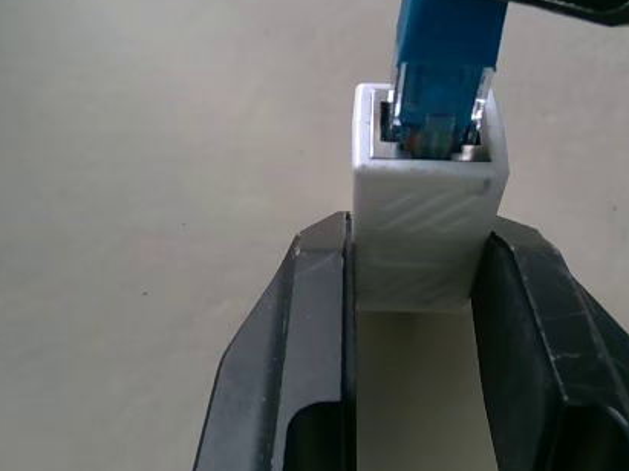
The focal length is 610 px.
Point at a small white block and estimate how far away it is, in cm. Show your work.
Location: (424, 214)
Edges: (354, 198), (501, 198)
Span in the image = 501 - 354 = 147 px
Real span ~ 2.0 cm
Distance from the camera = focal length * real span / span in the image = 610 * 2.0 / 147 = 8.3 cm
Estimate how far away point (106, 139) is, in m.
0.116
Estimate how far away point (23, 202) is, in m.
0.108
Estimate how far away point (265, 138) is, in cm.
12.1
